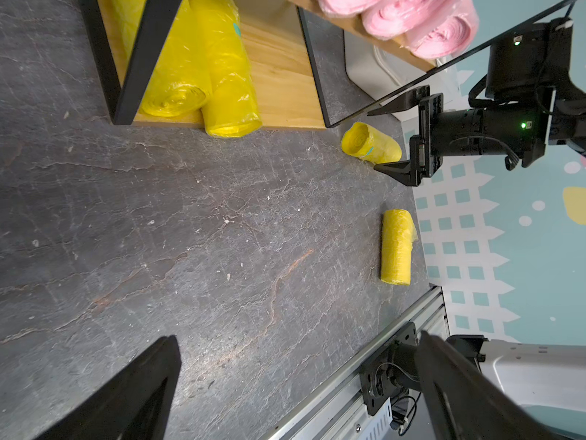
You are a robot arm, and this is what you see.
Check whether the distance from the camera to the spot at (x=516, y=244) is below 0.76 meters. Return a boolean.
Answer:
True
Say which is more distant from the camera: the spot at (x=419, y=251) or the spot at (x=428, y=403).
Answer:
The spot at (x=419, y=251)
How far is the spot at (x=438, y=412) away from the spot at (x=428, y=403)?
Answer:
Approximately 0.006 meters
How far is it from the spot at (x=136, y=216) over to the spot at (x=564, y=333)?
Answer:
Approximately 0.759 meters
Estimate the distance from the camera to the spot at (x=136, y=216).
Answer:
Approximately 0.206 meters
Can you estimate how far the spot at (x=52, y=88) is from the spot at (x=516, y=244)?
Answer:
Approximately 0.764 meters
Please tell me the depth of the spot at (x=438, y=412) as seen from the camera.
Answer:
Approximately 0.080 meters
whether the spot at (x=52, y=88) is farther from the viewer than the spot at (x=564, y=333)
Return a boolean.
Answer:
False
